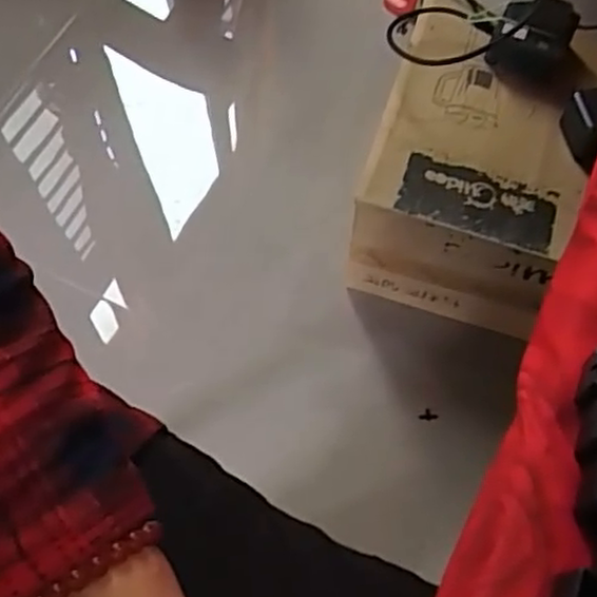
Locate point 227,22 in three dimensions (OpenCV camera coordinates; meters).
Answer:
(-0.166, -0.642, 1.697)

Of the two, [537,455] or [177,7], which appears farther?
[177,7]

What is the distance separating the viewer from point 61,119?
265.5cm

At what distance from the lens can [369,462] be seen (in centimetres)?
85.8

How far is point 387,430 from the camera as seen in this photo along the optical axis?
85.6cm

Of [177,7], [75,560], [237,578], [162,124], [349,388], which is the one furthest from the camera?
[162,124]

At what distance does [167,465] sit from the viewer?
0.417 metres

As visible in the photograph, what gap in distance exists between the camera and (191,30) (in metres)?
1.763

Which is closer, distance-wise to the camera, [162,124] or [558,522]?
[558,522]

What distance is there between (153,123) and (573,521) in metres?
1.741

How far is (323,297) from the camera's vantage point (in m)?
0.941

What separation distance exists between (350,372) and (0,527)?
0.632 m

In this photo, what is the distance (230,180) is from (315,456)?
138.1 cm

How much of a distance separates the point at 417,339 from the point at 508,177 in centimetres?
23.9

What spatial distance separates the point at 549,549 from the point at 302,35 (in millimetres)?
1438

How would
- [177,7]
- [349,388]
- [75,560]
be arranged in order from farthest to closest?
[177,7]
[349,388]
[75,560]

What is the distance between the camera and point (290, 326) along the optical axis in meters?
0.934

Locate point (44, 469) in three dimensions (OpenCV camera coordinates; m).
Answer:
(-0.092, 0.062, 0.270)

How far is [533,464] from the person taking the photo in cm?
31.9

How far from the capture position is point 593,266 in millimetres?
377

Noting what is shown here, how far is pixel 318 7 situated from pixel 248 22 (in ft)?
1.170

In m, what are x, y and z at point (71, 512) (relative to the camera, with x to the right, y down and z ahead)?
(-0.081, 0.076, 0.267)

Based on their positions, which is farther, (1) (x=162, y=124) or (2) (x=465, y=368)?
(1) (x=162, y=124)
